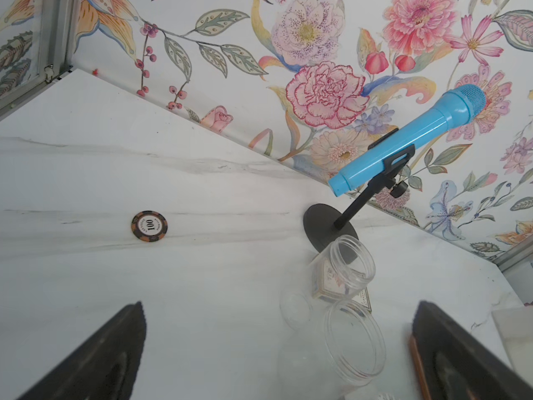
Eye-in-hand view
how far away is the poker chip at (x=148, y=223) from the camera in this shot
A rough figure will do.
Answer: 34 cm
Tell me if the poker chip at (x=148, y=223) would slide into a 5.8 cm opening without touching the sides. Answer yes or no.
Answer: yes
Give me the range from the camera to the blue toy microphone at (x=378, y=165). A rough figure will do.
Answer: 37 cm
